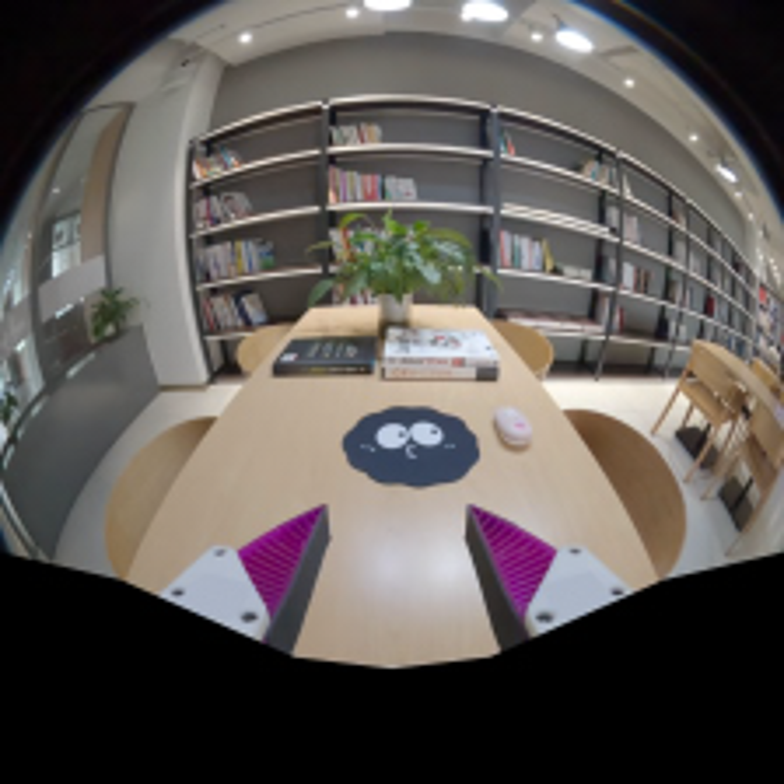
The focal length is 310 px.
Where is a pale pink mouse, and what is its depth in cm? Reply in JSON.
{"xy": [516, 428], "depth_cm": 46.9}
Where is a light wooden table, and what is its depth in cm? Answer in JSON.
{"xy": [211, 456], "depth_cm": 45.4}
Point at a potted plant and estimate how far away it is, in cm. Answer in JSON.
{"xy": [397, 257], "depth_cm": 73.6}
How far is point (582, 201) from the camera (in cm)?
176.1
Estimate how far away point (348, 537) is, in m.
0.34
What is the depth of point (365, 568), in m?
0.30
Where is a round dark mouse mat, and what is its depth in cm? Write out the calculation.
Pixel: (411, 446)
Edge pixels: (344, 446), (477, 446)
Apparent span = 477 − 344 = 133 px
Physical span ≈ 21.6 cm
Distance from the camera = focal length × physical span / apparent span = 310 × 21.6 / 133 = 50.3 cm
